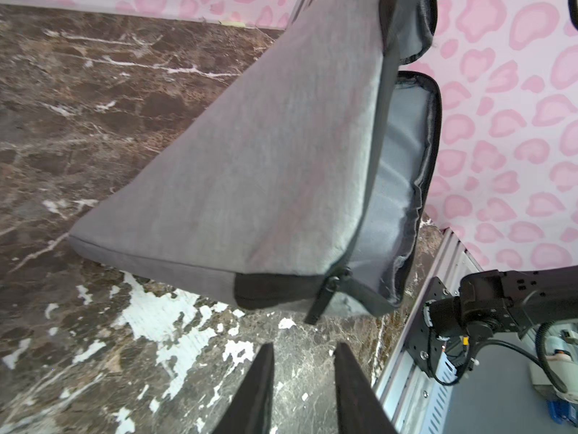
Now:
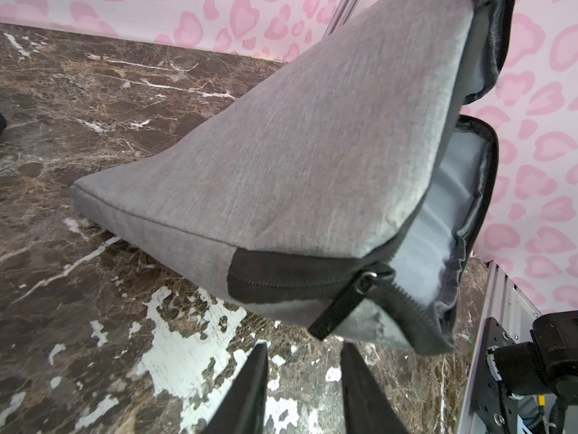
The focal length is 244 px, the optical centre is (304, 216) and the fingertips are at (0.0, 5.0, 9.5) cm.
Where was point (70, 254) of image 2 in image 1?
[53, 231]
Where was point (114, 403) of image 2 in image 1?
[102, 345]
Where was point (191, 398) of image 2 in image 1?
[164, 342]
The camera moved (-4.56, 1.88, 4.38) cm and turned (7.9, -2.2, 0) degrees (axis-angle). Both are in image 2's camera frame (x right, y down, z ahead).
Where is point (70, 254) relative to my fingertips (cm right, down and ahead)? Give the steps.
In image 1: (53, 231)
Lens distortion: small, but non-square pixels can throw off triangulation
Depth ≈ 21.2 cm
Right of the camera ≈ -20.4 cm
Down from the camera ≈ 3.1 cm
From the fingertips = (right, down, depth) - fingertips = (-20.4, 3.1, 21.2) - (0.0, 5.0, 9.5) = (-20.4, -1.9, 11.7) cm
Between the fingers? no
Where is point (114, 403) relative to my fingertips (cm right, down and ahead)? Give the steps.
In image 1: (102, 345)
Lens distortion: small
Corrected for the turn = (102, 345) rotated by (-7.9, 2.2, 0) degrees = (101, 387)
Disparity in y = 387 - 403 = -16 px
Pixels from centre = 387 - 216 = 171 px
Depth = (focal length · move down - pixels from centre · move ahead) / disparity = (244 · 1.88 - 171 · 4.38) / (-16) = (458.72 - 748.98) / (-16) = -290.26 / (-16) = 18.1 cm
Right of the camera ≈ -14.1 cm
Down from the camera ≈ 13.0 cm
From the fingertips = (right, down, depth) - fingertips = (-14.1, 13.0, 18.1) - (0.0, 5.0, 9.5) = (-14.1, 8.0, 8.6) cm
Between the fingers? no
